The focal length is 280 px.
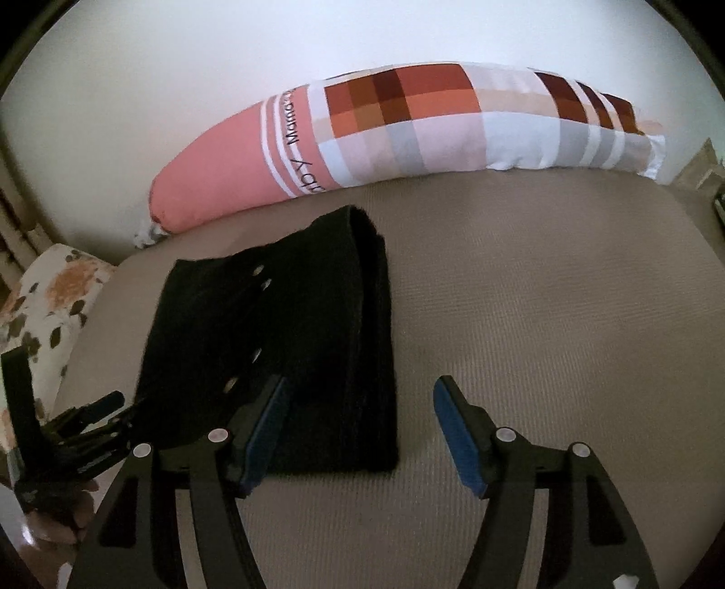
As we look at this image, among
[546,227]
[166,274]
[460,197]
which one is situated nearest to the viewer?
[546,227]

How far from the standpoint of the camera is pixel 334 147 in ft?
0.943

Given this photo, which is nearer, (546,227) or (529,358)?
(529,358)

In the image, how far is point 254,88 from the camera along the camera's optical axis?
0.982 ft

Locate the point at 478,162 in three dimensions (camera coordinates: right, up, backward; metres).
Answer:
(0.146, 0.180, -0.291)

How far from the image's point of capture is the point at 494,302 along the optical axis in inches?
7.68

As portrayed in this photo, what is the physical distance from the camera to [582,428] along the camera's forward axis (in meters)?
0.120

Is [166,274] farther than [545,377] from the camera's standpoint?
Yes

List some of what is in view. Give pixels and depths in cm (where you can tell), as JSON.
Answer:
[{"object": "beige ribbed mattress", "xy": [543, 295], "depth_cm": 18.6}, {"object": "plain white wall", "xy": [316, 41]}, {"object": "long bolster pillow", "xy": [408, 132], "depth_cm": 26.3}]

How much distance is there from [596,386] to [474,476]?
0.138m

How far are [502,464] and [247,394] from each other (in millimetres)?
151

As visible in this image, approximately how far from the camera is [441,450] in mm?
143

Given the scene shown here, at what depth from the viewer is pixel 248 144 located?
308 mm

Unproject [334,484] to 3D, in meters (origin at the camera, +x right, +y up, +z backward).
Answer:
(-0.016, -0.106, -0.144)

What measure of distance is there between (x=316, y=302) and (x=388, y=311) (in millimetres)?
56

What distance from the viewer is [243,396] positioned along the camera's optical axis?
16.3 cm

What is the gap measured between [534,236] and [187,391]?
333mm

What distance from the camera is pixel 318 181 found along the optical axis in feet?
1.083
